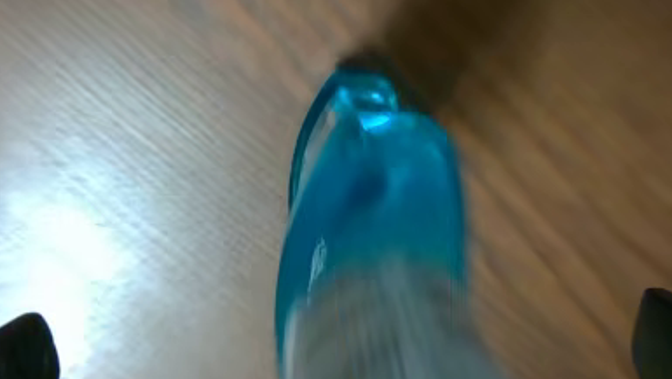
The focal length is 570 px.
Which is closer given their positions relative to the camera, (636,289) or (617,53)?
(617,53)

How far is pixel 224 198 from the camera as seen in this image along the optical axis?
0.24 meters

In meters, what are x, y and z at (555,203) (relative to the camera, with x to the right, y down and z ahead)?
(0.097, 0.006, 0.251)

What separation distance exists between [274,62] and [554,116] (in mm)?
120

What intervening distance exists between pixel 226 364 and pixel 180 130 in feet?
0.36

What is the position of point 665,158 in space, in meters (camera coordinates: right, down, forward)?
(0.144, -0.014, 0.246)

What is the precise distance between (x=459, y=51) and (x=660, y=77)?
8.7cm

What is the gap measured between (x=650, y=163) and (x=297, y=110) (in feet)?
0.51

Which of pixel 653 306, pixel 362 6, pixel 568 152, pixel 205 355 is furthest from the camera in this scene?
pixel 205 355

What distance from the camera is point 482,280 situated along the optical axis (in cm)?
26.0

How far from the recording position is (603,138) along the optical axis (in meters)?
0.24

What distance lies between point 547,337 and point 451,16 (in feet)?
0.51

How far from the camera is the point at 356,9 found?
8.77 inches

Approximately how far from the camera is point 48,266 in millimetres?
250

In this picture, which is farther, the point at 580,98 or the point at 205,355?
the point at 205,355

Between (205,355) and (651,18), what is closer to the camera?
(651,18)

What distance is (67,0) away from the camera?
0.711 ft

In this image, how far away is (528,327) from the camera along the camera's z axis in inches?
10.55

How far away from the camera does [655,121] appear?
9.50 inches

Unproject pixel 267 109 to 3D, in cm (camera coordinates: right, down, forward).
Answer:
(-2.8, -3.3, 23.3)

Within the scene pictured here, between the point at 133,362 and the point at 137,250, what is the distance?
0.06 meters

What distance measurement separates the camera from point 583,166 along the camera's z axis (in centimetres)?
24.6

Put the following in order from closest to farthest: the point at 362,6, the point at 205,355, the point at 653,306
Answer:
the point at 653,306, the point at 362,6, the point at 205,355
